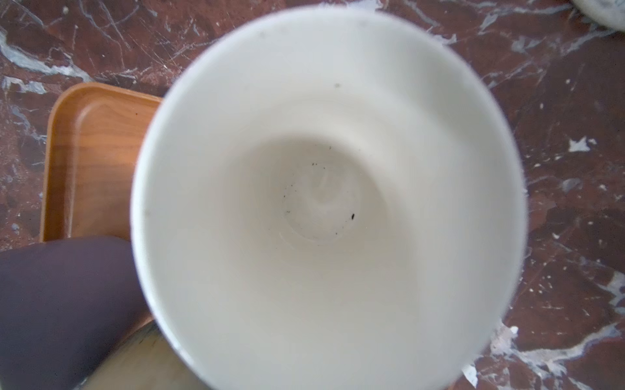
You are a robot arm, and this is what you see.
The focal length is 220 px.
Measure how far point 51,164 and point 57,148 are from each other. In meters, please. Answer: 0.011 meters
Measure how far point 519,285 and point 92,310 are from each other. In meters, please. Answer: 0.265 meters
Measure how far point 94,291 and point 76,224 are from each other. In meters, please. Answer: 0.081 meters
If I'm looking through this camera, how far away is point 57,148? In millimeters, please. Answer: 158 millimeters
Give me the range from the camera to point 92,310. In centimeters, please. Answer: 12.0 centimeters
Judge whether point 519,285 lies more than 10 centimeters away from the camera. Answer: yep
